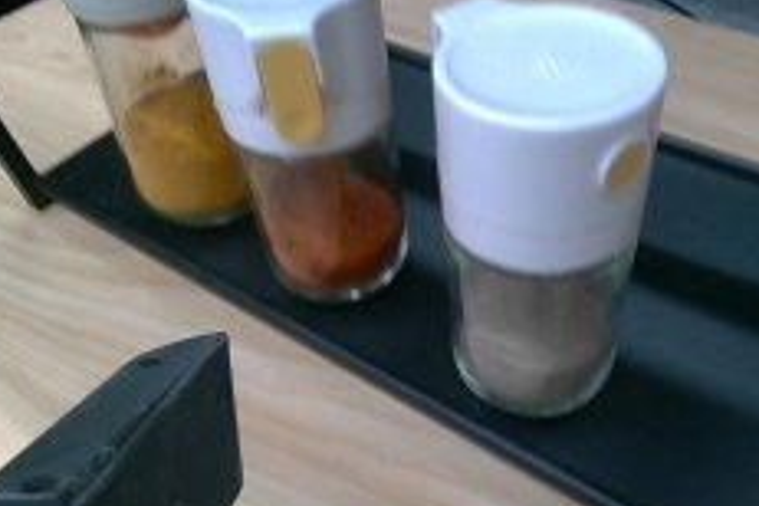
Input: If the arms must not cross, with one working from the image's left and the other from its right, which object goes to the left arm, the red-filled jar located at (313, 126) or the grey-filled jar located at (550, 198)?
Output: The red-filled jar
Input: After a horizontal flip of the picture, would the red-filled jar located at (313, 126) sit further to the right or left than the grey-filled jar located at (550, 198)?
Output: Right
